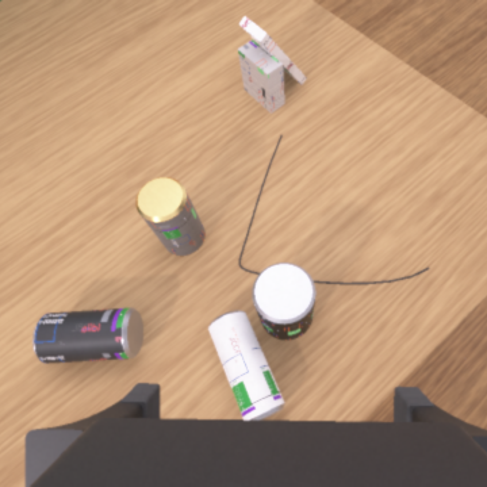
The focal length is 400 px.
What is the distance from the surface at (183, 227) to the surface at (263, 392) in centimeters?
23.3 cm.
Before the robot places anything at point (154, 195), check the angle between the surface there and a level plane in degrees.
0°.
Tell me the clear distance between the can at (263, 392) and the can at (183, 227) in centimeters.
12.0 cm.
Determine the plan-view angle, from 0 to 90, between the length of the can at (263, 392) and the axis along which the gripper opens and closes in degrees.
65°.
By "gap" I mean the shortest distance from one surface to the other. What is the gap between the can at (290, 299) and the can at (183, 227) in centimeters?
12.8 cm.
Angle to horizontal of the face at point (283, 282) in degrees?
0°.
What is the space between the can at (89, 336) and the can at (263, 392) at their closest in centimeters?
9.6 cm.
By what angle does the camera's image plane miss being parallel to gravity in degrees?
65°.
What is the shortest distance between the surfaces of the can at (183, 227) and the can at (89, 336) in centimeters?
9.7 cm.
